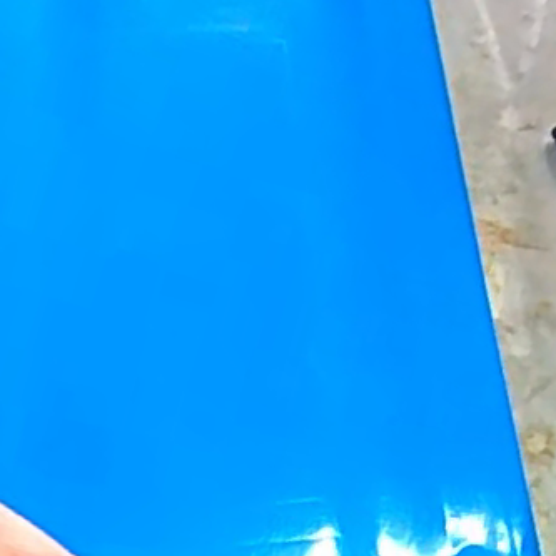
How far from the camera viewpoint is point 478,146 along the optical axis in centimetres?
41.5

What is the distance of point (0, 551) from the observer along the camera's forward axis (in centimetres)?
30.0

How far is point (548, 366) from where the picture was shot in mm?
353

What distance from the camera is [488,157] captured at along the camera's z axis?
0.410 meters

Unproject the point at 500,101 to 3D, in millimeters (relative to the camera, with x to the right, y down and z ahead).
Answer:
(93, -73, 429)

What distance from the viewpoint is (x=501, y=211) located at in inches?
15.56

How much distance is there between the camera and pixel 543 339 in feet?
1.179

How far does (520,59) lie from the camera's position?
1.438 feet

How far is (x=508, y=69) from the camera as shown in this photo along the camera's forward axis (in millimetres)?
435

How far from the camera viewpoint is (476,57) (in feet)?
1.443
